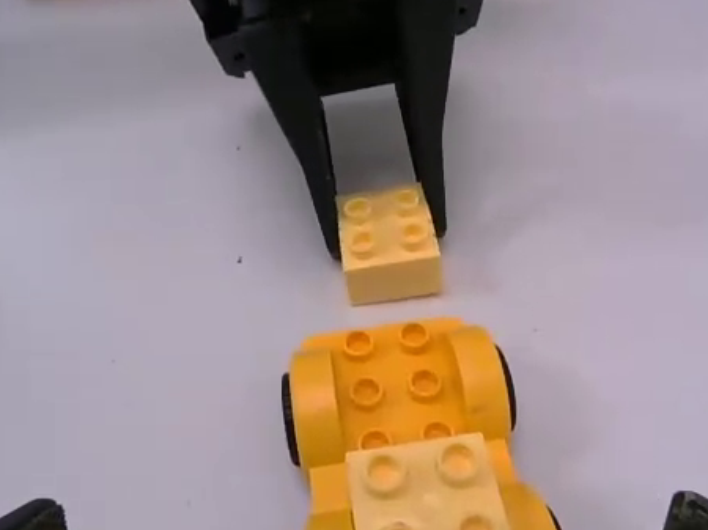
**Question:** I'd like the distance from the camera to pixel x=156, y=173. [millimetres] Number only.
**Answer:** 271

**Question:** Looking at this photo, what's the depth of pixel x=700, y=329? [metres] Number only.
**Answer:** 0.199

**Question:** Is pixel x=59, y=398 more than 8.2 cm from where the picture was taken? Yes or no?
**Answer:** yes

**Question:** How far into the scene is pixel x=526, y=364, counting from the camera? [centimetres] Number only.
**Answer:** 19.4

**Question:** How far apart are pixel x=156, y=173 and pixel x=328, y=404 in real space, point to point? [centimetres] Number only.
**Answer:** 16.2

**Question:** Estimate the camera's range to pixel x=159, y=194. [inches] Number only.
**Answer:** 10.3

